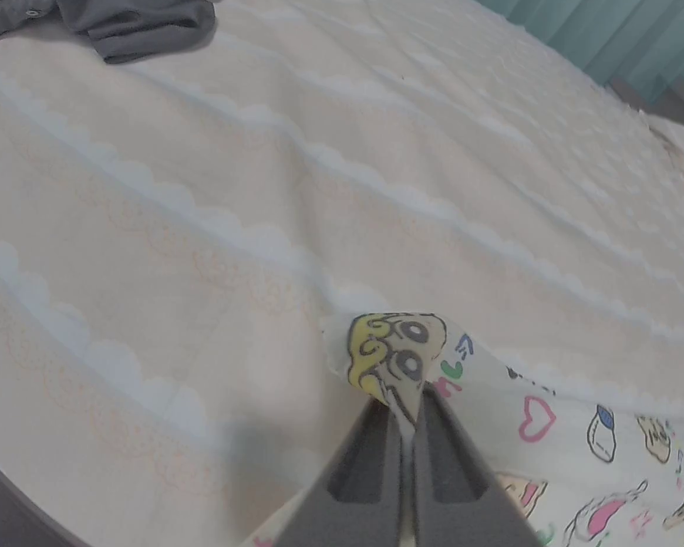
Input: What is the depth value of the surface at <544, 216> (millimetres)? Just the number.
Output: 204
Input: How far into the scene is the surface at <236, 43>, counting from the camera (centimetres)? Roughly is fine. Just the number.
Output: 21
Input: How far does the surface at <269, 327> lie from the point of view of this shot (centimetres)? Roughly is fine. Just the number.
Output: 13
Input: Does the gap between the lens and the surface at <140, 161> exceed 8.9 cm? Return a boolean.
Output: True
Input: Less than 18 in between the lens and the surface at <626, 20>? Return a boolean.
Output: False
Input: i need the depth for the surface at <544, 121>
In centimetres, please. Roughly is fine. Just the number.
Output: 30
